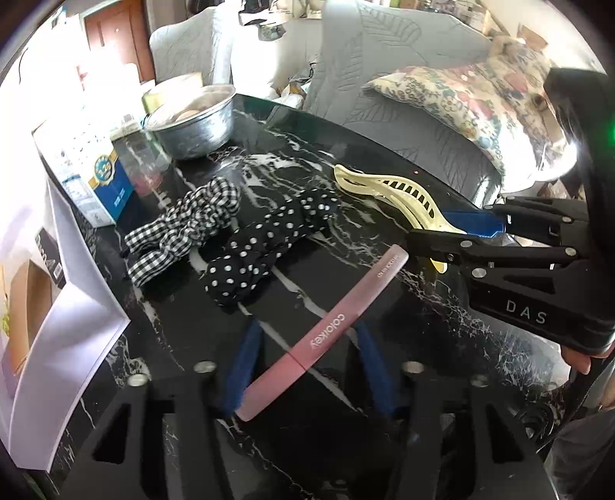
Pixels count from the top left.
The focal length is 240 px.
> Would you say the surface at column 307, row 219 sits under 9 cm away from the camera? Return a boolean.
False
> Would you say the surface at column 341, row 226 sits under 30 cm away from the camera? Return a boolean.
True
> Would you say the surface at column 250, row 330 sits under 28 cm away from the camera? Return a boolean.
True
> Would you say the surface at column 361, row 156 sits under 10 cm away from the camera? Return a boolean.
False
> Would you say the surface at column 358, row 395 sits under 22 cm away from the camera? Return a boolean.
True
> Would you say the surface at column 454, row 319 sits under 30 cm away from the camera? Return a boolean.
True
